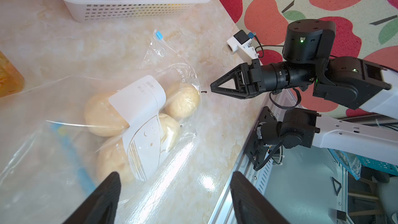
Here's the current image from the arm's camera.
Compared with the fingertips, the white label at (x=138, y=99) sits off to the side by 2.0 in to the left.
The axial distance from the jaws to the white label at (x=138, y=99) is 4.5 in.
